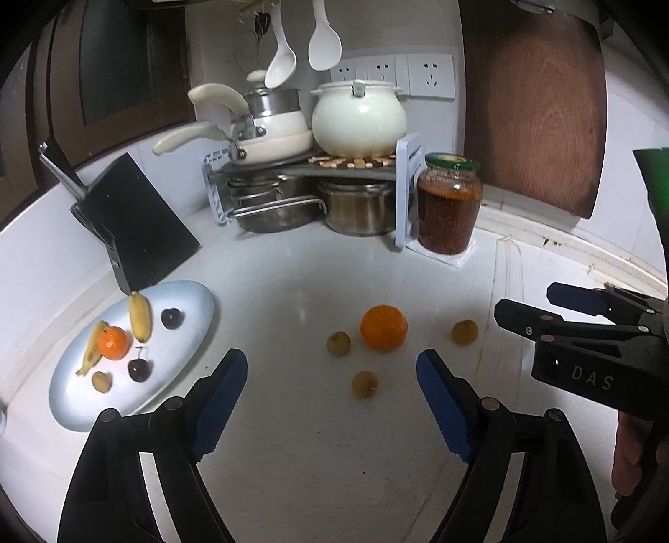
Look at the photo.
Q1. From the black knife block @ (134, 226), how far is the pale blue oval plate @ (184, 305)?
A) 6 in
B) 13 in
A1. A

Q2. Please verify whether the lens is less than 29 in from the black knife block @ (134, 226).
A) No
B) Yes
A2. B

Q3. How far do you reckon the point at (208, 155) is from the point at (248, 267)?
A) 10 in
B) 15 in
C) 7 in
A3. A

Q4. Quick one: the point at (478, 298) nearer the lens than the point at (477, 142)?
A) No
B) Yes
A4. B

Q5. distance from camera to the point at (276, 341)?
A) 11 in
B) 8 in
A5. A

